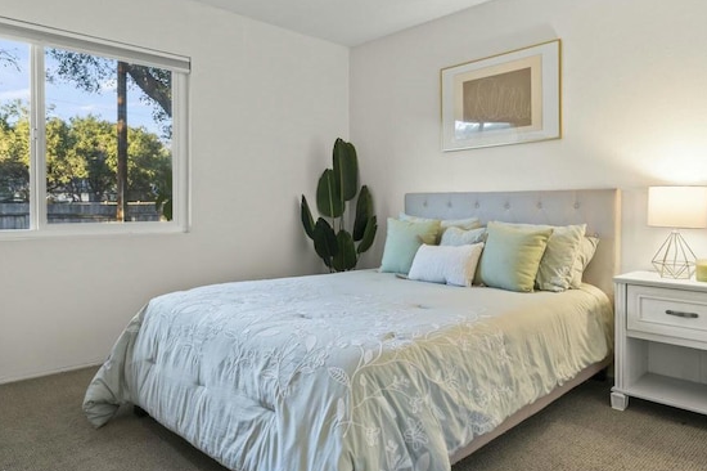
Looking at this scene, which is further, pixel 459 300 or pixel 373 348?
pixel 459 300

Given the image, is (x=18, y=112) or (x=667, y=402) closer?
(x=667, y=402)

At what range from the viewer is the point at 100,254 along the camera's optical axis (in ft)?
11.0

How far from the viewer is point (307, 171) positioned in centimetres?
449

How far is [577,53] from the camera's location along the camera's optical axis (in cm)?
313

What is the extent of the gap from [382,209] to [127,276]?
2131 mm

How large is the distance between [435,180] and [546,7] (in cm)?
145

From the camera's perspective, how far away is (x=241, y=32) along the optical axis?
3.95m

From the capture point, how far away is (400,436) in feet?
5.08

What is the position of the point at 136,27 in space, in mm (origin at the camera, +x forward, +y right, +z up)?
(3420, -1477, 1419)

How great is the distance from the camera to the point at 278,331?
6.06 ft

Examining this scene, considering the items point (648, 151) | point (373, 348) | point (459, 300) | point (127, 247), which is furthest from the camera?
point (127, 247)

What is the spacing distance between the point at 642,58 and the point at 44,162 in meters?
3.68

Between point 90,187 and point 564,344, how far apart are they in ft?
10.1

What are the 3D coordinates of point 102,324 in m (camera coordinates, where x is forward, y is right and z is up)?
(3.41, -1.69, -0.60)

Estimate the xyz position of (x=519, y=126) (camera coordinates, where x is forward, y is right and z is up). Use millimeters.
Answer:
(3448, 1164, 760)

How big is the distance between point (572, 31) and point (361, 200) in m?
2.13

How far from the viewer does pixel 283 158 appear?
428cm

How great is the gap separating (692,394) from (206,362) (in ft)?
7.82

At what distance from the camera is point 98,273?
336 cm

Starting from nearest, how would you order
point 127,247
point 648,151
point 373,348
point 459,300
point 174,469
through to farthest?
point 373,348
point 174,469
point 459,300
point 648,151
point 127,247

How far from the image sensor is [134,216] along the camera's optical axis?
3.59 metres

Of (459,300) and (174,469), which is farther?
(459,300)
